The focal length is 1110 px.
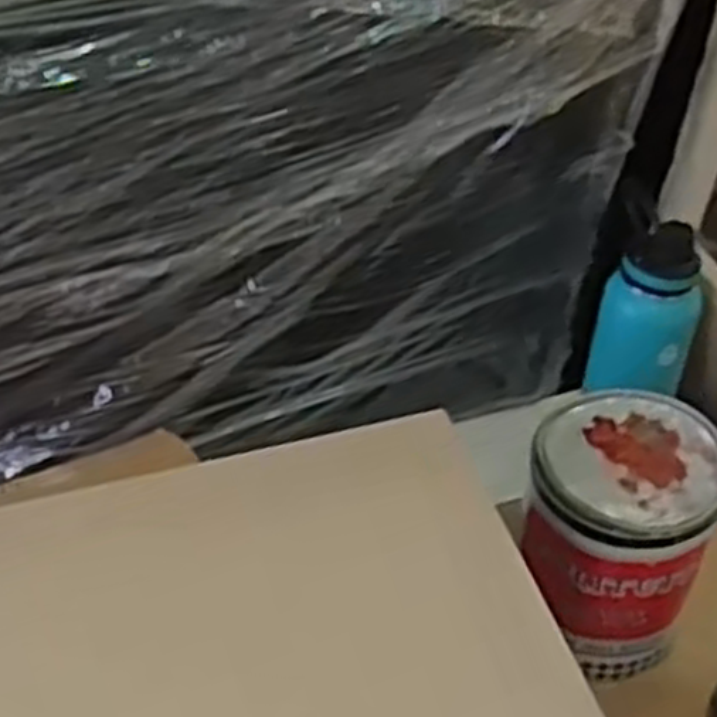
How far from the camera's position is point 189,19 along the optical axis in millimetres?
791

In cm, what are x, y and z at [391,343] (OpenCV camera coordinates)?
(3.3, -1.4, 108.4)

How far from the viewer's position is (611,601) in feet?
2.865

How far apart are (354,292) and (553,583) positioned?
0.310 meters

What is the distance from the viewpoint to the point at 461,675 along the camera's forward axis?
93.5 centimetres

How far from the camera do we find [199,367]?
998 mm

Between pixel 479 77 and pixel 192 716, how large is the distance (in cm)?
58.0

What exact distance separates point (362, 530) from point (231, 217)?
0.946 feet

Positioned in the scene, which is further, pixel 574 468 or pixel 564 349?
pixel 564 349

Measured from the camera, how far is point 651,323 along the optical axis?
0.987 m

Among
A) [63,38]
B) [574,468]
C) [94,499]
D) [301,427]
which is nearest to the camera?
[63,38]

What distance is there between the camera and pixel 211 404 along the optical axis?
3.413 feet

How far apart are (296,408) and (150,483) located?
6.73 inches

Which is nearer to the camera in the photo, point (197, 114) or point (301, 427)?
point (197, 114)

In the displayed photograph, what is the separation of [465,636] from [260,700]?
18.5cm

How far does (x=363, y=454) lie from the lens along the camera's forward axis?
964mm

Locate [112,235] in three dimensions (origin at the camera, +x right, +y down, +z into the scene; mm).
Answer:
(-187, -92, 883)

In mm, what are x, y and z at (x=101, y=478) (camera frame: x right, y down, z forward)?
(-214, 102, 949)

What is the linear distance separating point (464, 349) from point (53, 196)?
0.444 metres

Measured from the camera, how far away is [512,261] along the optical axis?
106.6 centimetres

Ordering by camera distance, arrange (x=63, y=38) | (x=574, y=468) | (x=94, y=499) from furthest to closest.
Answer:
(x=94, y=499) → (x=574, y=468) → (x=63, y=38)

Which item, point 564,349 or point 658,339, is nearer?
point 658,339

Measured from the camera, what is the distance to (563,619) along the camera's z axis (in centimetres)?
89.0
